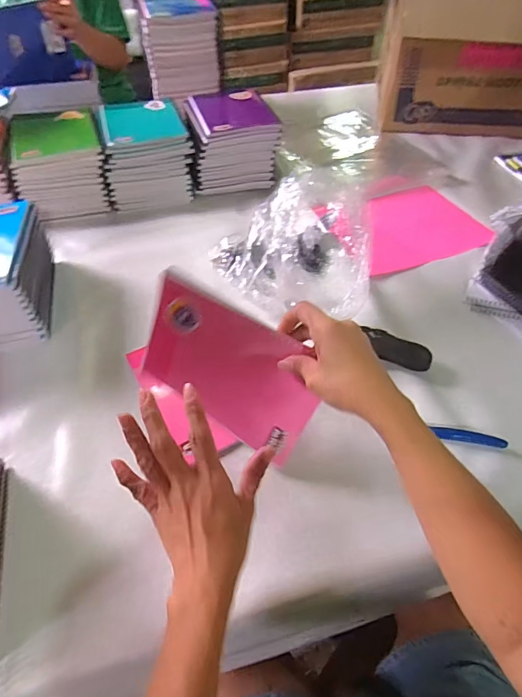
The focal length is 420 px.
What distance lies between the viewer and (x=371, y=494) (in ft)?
1.446

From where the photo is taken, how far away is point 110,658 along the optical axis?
1.231 ft

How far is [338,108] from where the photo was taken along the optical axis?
119.4 cm

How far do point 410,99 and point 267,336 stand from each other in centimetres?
83.9

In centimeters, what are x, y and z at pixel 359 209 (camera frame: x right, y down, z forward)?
(13.9, -19.5, 58.8)

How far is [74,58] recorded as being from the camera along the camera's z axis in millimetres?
1007

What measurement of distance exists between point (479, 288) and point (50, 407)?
2.063 feet

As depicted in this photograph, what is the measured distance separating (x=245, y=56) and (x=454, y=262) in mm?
1384

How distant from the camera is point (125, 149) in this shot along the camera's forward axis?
758mm

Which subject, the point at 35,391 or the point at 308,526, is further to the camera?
the point at 35,391

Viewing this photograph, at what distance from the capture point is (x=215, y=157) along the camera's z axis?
801 mm

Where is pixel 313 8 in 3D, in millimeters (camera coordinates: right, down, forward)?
(193, -1245, 1536)

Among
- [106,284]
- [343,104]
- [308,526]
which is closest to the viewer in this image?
[308,526]

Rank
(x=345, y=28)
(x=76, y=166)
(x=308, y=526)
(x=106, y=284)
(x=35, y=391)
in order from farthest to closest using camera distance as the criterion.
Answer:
(x=345, y=28)
(x=76, y=166)
(x=106, y=284)
(x=35, y=391)
(x=308, y=526)

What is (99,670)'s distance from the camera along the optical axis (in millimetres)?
374

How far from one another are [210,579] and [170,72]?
99.4 centimetres

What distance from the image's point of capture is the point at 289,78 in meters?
1.691

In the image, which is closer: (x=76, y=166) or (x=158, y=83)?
(x=76, y=166)

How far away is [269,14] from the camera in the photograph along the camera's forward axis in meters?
1.508

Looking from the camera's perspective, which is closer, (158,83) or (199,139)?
(199,139)

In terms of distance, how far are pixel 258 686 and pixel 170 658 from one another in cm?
27.3

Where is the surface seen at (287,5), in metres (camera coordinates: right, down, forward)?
(0.094, -1.231, 1.504)

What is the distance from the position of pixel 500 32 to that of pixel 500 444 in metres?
0.828
